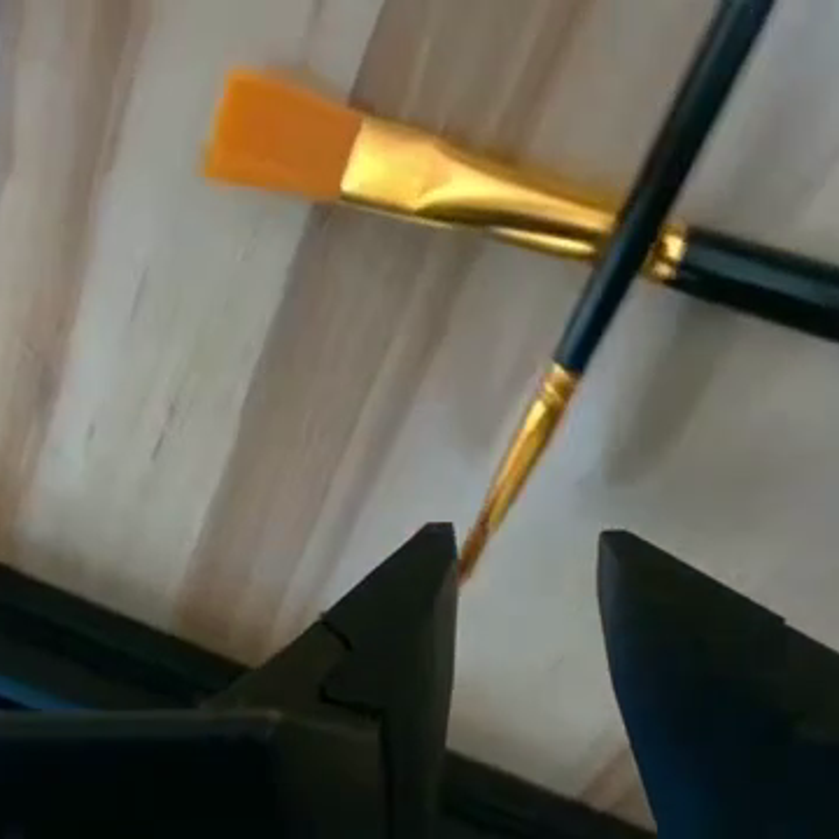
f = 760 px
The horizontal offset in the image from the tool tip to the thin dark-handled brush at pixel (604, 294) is 0.009 m right.
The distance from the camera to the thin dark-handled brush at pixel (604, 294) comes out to 0.097 m.
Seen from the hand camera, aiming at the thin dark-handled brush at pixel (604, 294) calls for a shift up.
